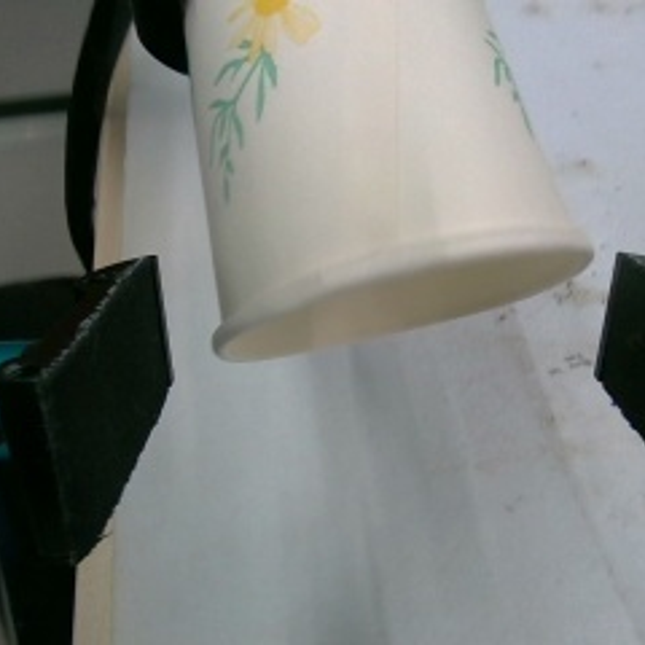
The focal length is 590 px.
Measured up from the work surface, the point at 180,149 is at 0.0 centimeters.
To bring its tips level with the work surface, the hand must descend 8.5 centimeters.
